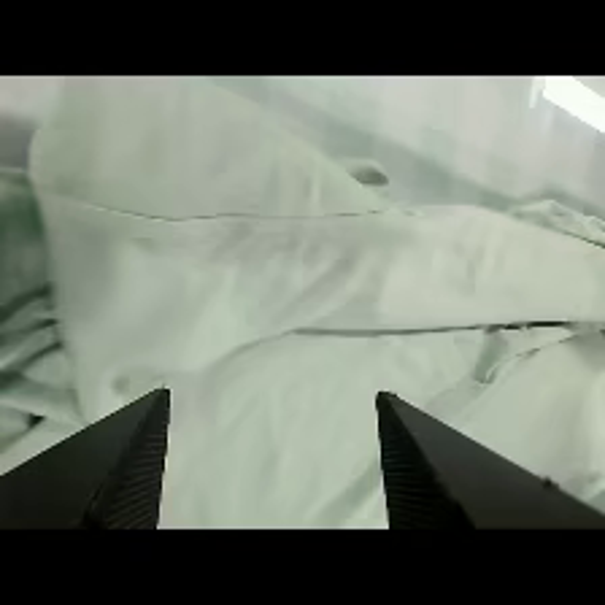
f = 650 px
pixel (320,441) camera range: 354 mm
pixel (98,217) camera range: 250 mm
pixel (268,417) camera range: 326 mm
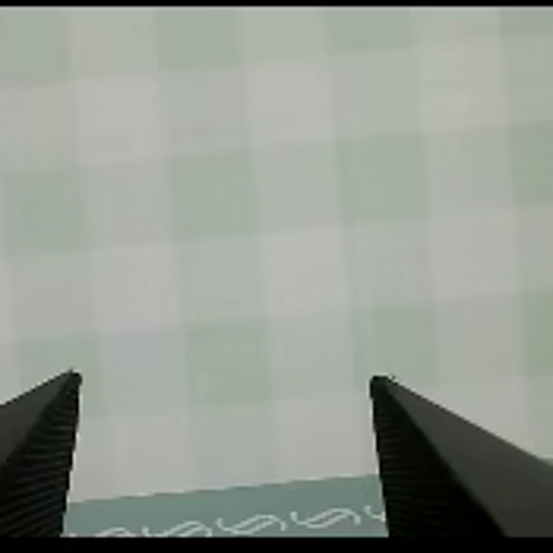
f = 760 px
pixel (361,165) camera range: 347 mm
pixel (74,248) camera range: 343 mm
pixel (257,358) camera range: 348 mm
